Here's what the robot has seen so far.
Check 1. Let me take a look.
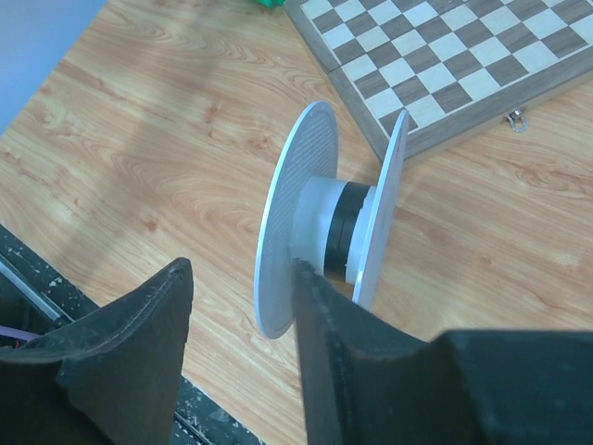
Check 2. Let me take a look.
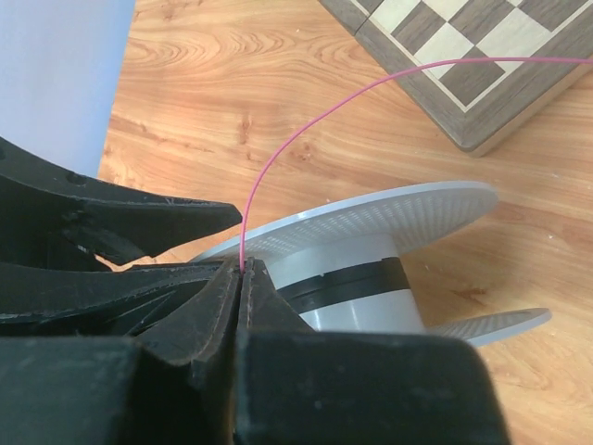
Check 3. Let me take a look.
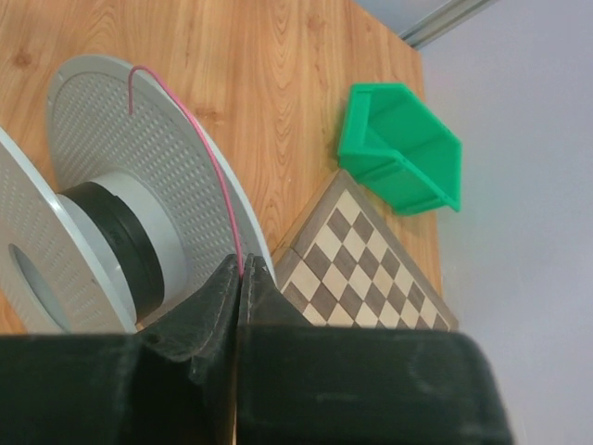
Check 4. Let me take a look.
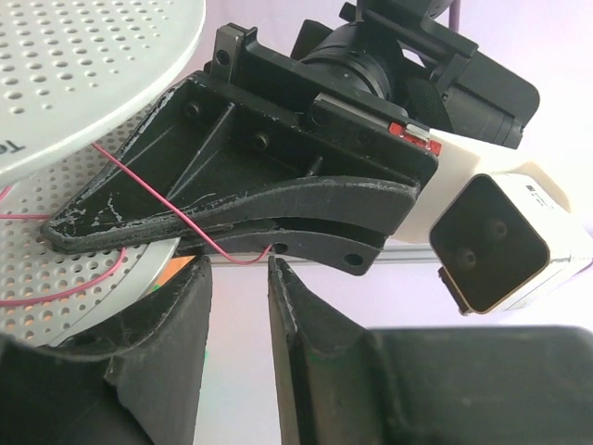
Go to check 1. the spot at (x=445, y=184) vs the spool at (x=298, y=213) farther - The spot at (x=445, y=184).
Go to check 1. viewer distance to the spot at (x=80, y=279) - 47.6cm.
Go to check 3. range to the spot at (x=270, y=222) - 42.6cm.
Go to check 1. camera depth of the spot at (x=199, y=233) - 46.7cm.
